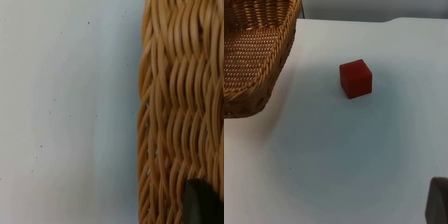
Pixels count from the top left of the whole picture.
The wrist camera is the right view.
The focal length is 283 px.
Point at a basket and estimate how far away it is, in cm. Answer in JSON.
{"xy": [238, 56], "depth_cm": 53.7}
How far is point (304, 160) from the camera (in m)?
0.468
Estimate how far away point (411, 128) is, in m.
0.498
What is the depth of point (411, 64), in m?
0.618
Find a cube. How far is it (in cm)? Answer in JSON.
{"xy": [355, 78], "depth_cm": 52.4}
